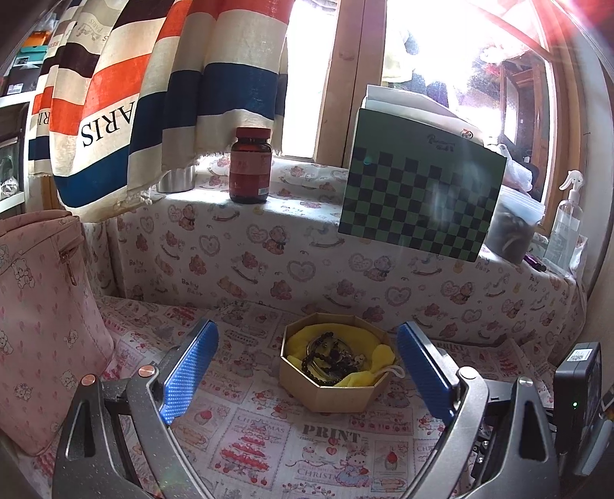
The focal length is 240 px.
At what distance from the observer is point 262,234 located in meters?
0.292

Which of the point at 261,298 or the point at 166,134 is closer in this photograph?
the point at 166,134

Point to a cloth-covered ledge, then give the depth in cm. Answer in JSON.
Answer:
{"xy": [307, 238], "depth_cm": 28.1}

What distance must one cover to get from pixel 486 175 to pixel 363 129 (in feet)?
0.464

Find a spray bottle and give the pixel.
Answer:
(567,218)

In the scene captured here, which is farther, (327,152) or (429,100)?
(327,152)

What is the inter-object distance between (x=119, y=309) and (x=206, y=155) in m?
0.268

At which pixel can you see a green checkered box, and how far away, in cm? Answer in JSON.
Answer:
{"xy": [418, 191], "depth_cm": 21.1}

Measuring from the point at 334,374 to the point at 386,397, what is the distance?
6.9cm

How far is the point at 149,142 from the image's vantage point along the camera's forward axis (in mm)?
197

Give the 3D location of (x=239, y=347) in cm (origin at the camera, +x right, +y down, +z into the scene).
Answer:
(-8.0, 10.9, 26.2)

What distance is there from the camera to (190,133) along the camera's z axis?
0.704 ft

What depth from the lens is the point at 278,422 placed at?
17.6 centimetres

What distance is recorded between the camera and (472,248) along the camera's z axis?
22.5 cm

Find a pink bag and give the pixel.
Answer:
[42, 326]

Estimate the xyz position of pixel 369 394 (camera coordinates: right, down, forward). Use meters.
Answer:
(0.057, 0.123, 0.180)

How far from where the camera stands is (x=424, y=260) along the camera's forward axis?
266 millimetres

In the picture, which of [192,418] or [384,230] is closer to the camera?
[192,418]

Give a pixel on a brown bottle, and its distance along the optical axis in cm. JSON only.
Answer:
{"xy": [250, 164], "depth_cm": 27.8}

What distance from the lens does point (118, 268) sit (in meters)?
0.360

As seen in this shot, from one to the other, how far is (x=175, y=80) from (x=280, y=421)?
1.161ft

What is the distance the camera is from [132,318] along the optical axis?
0.894 feet
